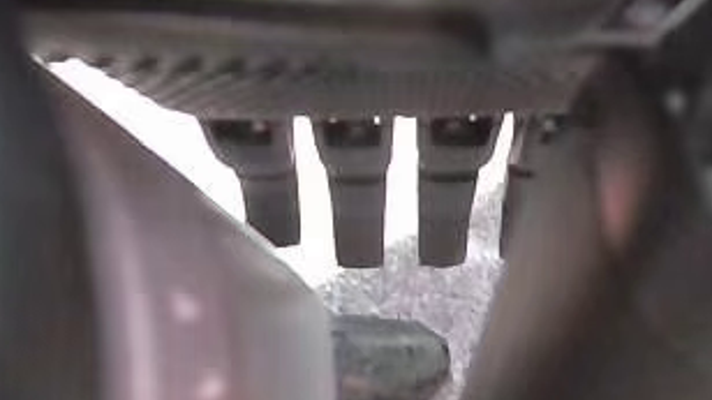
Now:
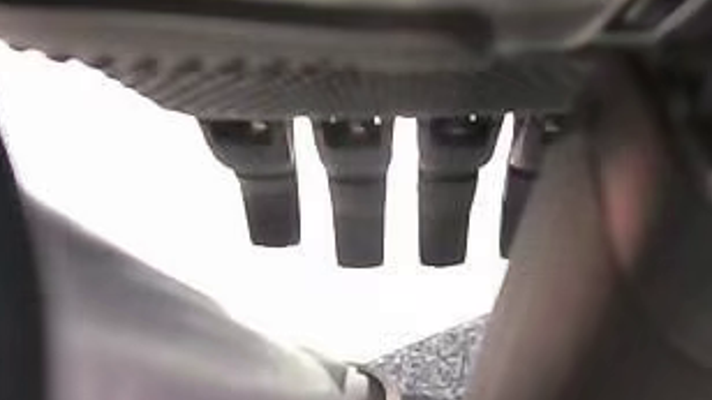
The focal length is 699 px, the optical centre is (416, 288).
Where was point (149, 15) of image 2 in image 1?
on the gripper
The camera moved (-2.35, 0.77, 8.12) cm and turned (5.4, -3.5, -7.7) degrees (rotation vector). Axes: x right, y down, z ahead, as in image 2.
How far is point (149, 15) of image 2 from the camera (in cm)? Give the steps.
Match in image 1: it moves with the camera, so can't triangulate
Depth ≈ 6.5 cm
